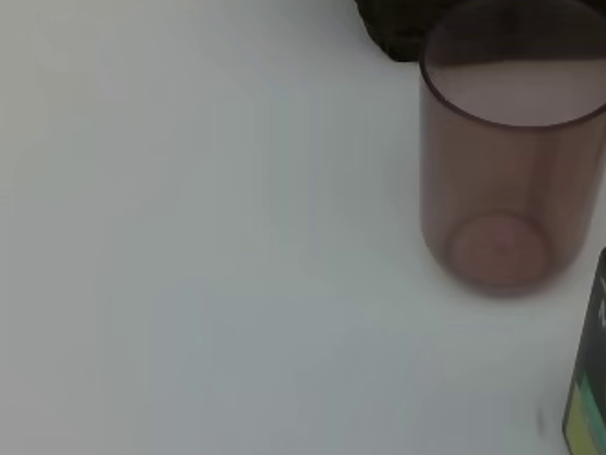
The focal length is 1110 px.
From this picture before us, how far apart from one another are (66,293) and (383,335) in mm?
119

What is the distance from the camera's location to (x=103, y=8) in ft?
1.694

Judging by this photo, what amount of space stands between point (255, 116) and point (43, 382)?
5.89 inches

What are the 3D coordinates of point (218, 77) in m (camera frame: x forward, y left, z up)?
(0.489, 0.036, 0.065)

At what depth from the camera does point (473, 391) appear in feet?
1.269

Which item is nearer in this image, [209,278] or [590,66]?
[590,66]

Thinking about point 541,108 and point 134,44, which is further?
point 134,44

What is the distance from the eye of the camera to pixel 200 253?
42.9 centimetres

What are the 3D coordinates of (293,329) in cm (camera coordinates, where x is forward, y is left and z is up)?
(40.6, 0.3, -3.8)

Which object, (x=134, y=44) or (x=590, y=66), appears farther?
(x=134, y=44)

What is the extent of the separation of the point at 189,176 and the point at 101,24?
10.0 cm

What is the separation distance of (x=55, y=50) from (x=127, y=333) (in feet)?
0.511

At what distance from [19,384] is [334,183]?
147mm

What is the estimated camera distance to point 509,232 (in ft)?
1.232

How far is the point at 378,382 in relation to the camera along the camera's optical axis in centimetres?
39.1

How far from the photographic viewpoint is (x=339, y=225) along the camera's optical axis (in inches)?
17.20

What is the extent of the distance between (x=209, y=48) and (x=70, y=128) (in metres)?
0.074

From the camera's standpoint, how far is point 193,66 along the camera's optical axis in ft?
1.619

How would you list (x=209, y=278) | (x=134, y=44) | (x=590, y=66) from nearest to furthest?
1. (x=590, y=66)
2. (x=209, y=278)
3. (x=134, y=44)

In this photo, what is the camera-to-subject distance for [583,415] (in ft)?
1.087

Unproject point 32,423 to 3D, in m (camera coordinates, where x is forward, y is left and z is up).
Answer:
(0.382, 0.093, -0.067)

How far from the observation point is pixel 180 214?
441 mm

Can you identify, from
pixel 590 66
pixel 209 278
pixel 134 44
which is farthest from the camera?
pixel 134 44
